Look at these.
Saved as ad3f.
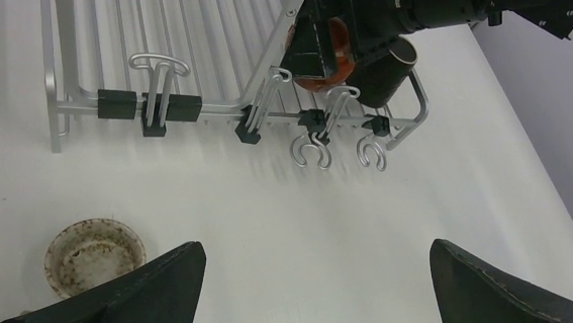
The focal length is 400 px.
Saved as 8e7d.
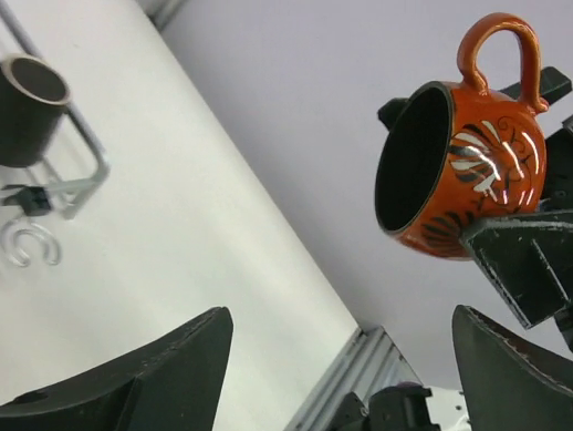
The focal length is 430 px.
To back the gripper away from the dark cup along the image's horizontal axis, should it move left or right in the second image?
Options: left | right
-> right
